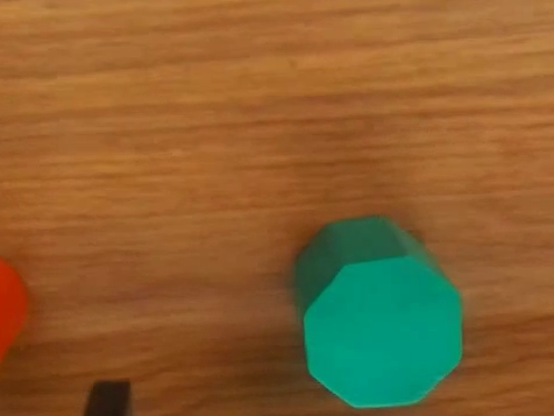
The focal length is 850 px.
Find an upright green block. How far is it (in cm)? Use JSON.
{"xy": [383, 333], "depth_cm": 21.2}
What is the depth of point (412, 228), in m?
0.248
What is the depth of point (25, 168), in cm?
24.5
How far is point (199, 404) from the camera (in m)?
0.270
